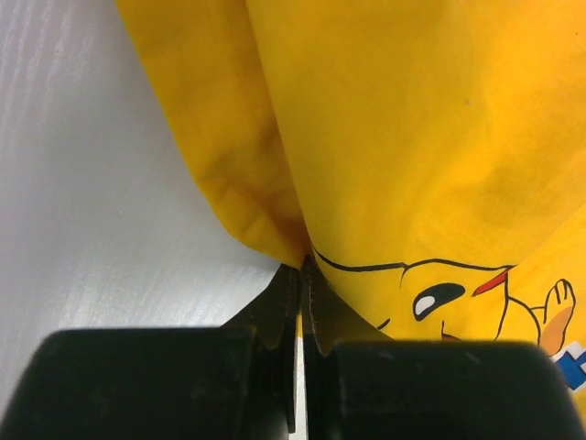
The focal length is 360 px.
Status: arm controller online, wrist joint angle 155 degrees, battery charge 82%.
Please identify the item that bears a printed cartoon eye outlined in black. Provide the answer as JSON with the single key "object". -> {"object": "yellow cloth"}
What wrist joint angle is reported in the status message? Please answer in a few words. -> 155 degrees
How far are the yellow cloth at (276, 230) and point (57, 113) from each other? Measure in inches. -> approximately 3.0in
Point (435, 277) from point (222, 216), distance? Measure in inches. -> approximately 3.9in
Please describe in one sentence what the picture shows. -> A dark gripper is positioned at the edge of a folded yellow fabric item with a cartoon print, which lies on a pale grey surface.
Is point (435, 277) in front of the yellow cloth at (276, 230), as seen from the camera? -> no
From this vantage point, how far off is point (135, 320)? Measure in inches. -> approximately 5.4in
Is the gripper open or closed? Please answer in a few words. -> The gripper is closed.
